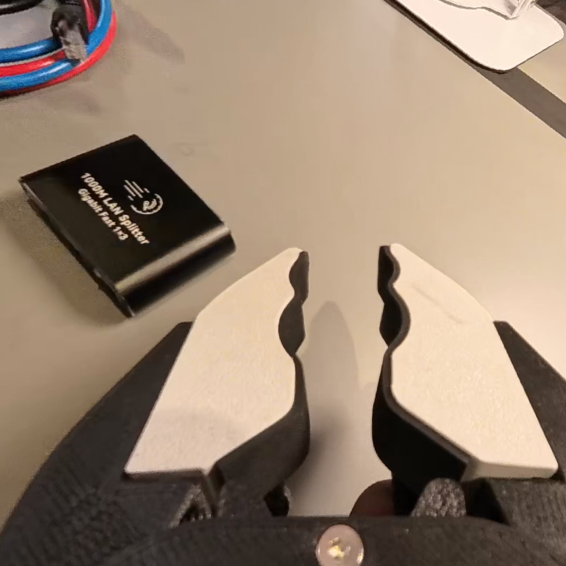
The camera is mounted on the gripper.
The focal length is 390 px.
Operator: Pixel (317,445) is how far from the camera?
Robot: About 15.8 centimeters.
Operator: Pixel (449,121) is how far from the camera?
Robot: About 26.9 centimeters.
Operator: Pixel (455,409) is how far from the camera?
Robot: About 6.8 centimeters.
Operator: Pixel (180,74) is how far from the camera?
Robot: About 25.3 centimeters.
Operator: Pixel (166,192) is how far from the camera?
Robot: About 18.2 centimeters.
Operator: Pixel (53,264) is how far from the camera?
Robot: About 18.5 centimeters.
